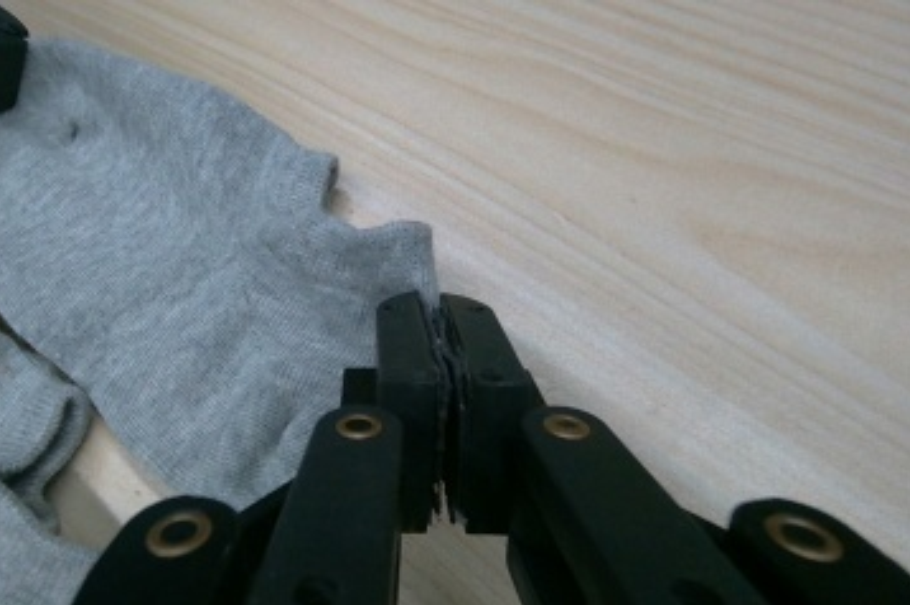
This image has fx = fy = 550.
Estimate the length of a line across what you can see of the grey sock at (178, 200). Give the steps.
Actual size ≈ 7.3 cm
Edge pixels: (51, 359), (250, 112)
Size in pixels = √((250 − 51)² + (359 − 112)²) = 317 px
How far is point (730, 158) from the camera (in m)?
0.132
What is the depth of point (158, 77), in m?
0.147
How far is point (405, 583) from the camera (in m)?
0.103
